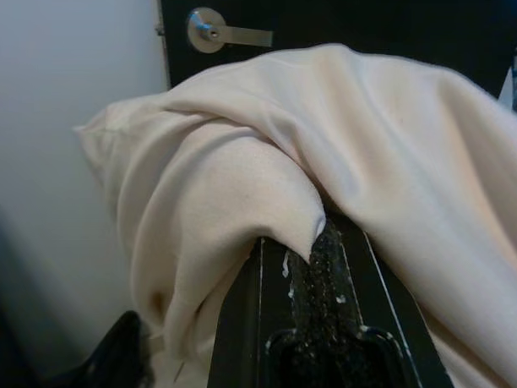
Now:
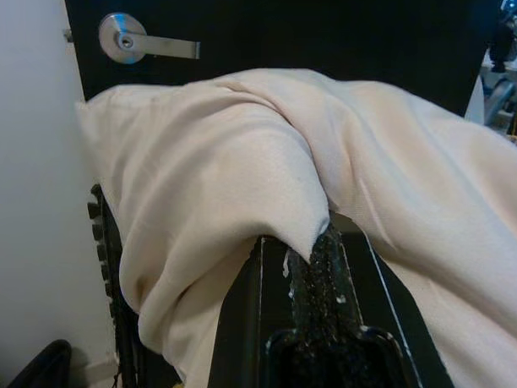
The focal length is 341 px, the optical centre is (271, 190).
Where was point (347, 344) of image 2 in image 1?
on the gripper
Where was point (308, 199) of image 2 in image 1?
moved
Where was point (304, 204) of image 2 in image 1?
moved
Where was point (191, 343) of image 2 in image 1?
hidden
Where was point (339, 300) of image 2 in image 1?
on the gripper
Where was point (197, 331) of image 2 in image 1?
hidden
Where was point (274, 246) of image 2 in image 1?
on the gripper
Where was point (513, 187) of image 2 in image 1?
out of view
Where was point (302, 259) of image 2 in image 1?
on the gripper
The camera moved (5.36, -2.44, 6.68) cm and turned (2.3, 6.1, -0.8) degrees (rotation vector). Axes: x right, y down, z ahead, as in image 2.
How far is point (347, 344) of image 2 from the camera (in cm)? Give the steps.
Same point in image 1: it moves with the camera, so can't triangulate
Depth by eye ≈ 6.0 cm
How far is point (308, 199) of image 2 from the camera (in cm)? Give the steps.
Same point in image 1: it moved, so can't triangulate
Depth by eye ≈ 7.8 cm
